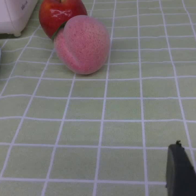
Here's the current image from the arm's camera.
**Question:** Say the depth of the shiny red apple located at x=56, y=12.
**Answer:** 39.4 cm.

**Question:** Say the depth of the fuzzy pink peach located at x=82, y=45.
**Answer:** 32.7 cm.

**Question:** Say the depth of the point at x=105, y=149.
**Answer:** 27.0 cm.

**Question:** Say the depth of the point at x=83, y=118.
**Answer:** 30.6 cm.

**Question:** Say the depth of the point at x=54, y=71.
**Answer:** 38.2 cm.

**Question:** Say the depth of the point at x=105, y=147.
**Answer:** 27.1 cm.

